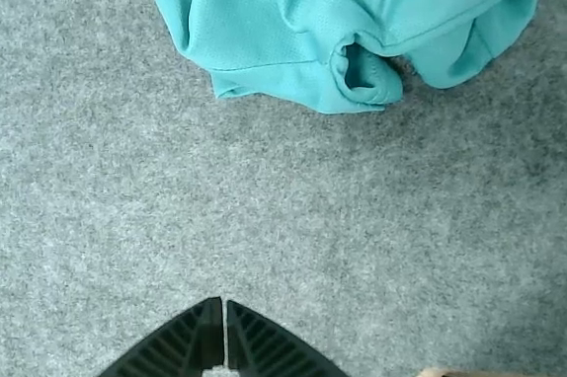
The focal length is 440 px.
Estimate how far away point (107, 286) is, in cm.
27.1
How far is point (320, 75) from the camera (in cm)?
19.5
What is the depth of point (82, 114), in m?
0.256
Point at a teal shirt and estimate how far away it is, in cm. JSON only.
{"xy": [350, 39], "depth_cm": 17.7}
